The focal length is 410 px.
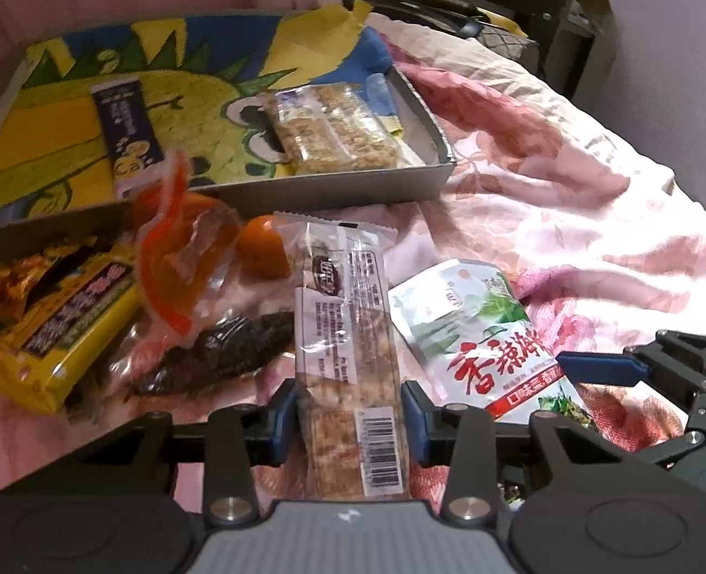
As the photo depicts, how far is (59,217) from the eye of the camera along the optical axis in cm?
17.6

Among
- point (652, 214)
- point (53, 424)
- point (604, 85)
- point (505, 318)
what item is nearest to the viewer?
point (53, 424)

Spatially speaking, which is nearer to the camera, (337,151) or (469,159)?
(337,151)

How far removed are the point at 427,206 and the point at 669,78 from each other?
1.66m

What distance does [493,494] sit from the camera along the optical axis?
0.202ft

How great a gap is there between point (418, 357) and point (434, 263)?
0.06 meters

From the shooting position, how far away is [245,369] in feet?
0.55

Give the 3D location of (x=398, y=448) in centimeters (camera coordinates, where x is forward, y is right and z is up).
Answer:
(13.1, 1.6, -5.5)

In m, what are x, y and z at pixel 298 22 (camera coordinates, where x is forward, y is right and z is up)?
(0.352, -0.056, 0.272)

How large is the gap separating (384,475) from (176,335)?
0.09m

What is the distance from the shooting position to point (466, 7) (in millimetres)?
464

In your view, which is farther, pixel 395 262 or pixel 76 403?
pixel 395 262

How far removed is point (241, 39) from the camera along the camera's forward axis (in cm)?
33.9

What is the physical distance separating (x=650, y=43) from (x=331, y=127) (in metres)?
1.72

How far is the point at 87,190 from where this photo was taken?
0.22m

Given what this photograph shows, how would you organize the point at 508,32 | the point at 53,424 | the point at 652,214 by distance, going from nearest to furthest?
the point at 53,424 → the point at 652,214 → the point at 508,32

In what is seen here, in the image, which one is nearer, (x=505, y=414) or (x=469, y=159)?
(x=505, y=414)

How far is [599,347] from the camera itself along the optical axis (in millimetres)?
232

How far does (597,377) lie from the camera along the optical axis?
0.19m

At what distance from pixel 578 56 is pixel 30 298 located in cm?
193.5

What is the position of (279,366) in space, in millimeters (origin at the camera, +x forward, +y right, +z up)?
(177, -33, -35)

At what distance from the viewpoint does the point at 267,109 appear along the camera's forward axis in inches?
11.07

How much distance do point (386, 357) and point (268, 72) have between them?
0.30m
